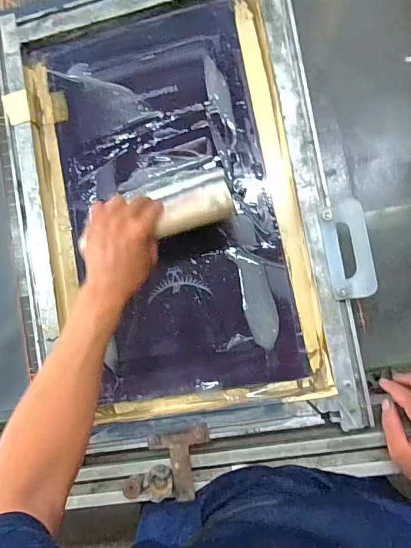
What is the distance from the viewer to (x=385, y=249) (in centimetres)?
57.6

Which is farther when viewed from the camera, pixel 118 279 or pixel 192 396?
pixel 192 396

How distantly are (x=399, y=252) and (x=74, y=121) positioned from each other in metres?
0.495

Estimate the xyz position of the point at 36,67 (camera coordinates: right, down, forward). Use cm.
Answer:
(-25.5, -31.2, 61.4)

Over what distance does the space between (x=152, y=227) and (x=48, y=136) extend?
0.884 feet

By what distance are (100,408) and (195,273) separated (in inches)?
9.16

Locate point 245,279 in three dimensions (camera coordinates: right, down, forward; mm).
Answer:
(53, 8, 579)

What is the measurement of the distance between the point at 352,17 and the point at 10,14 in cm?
48.5

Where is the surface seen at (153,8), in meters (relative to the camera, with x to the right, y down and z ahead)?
(-0.075, -0.374, 0.588)

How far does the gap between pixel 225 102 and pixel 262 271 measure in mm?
244

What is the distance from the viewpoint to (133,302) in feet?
1.924

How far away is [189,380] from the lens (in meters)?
0.584

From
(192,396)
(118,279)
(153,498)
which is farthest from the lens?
(192,396)

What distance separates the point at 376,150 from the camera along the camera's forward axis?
1.896 ft

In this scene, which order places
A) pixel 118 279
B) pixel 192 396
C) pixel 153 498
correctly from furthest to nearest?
pixel 192 396 > pixel 153 498 > pixel 118 279

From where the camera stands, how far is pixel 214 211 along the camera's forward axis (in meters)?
0.489

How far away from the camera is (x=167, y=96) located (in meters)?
0.605

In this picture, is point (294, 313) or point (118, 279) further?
point (294, 313)

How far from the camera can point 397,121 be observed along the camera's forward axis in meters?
0.577

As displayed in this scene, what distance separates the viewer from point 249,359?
575 millimetres

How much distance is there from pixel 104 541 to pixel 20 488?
0.936 ft

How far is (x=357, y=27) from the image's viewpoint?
57.4 cm
